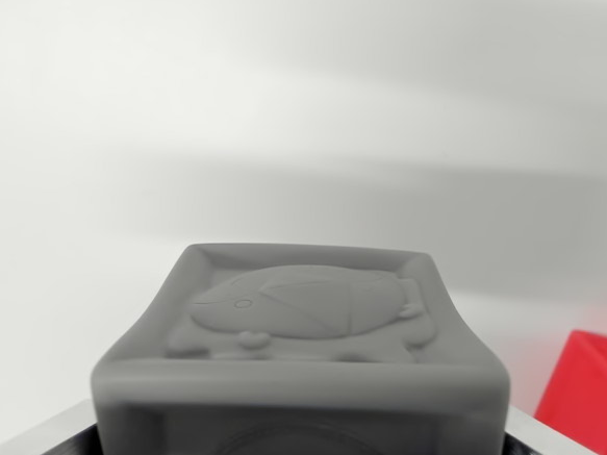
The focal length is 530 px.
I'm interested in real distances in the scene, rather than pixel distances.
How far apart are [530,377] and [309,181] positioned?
0.488 ft

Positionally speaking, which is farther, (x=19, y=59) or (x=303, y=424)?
(x=19, y=59)

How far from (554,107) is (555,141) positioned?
0.57 inches

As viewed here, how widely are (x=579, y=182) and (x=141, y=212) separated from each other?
7.80 inches

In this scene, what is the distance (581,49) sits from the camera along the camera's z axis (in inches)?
8.67

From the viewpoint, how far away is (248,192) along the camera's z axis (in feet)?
0.79

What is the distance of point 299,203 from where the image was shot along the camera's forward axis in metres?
0.24

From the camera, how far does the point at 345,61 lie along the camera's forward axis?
0.732 ft

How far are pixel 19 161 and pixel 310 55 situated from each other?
13.7cm

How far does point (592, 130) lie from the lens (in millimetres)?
230

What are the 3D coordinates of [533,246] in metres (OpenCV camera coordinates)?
(0.107, 0.009, 0.245)

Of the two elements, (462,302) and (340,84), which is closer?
(340,84)

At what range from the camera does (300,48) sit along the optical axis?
22.2 centimetres

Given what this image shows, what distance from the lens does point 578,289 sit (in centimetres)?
25.1

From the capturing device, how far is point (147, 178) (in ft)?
0.78

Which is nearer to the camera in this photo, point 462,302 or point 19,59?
point 19,59

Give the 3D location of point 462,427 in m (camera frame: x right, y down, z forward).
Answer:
(0.023, 0.029, 0.077)

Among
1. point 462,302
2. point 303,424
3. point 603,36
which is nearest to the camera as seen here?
point 303,424

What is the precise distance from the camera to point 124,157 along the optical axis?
23.6 centimetres

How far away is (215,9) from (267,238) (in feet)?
0.33

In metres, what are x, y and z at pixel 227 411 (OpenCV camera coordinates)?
(-0.011, 0.026, 0.074)

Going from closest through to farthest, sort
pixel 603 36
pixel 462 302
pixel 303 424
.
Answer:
pixel 303 424
pixel 603 36
pixel 462 302

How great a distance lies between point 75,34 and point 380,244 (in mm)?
159
